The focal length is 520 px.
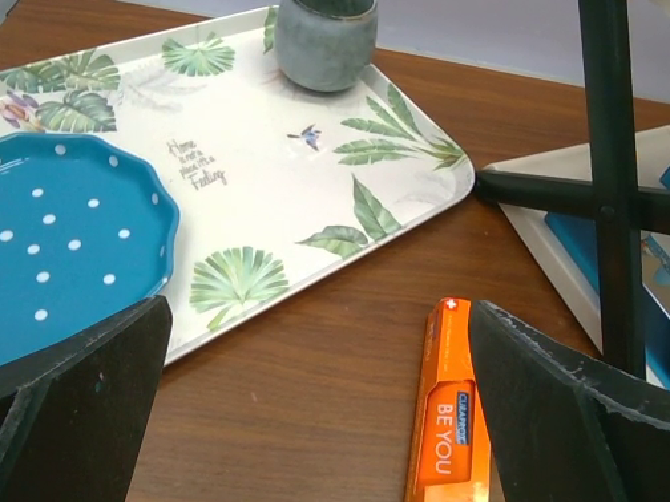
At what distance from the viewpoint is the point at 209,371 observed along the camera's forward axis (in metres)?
0.341

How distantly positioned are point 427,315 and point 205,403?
169 mm

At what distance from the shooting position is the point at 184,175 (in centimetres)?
41.6

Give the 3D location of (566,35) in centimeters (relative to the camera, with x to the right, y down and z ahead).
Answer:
(26.9, -25.0, 58.1)

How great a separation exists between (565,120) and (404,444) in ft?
1.314

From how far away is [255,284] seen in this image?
14.69 inches

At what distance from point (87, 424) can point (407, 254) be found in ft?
1.096

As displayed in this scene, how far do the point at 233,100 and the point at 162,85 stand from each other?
6.6 cm

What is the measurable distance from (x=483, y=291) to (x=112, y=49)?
0.398m

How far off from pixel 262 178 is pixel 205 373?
167mm

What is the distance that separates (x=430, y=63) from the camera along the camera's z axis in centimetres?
56.9

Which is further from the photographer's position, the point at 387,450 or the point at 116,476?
the point at 387,450

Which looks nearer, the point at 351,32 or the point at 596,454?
the point at 596,454

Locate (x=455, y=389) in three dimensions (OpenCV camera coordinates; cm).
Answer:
(7.6, 8.8, 32.9)

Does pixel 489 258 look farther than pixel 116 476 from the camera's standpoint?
Yes

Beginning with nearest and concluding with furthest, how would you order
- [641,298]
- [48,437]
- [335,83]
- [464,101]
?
[48,437], [641,298], [335,83], [464,101]

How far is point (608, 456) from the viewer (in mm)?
74

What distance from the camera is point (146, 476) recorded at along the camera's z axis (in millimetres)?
302

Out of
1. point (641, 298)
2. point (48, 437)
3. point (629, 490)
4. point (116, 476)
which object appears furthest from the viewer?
point (641, 298)

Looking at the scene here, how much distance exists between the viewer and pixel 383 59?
0.560 meters

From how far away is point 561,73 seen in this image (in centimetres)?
62.0

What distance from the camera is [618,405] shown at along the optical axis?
0.252 feet

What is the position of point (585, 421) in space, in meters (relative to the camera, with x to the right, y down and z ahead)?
(0.039, 0.026, 0.080)
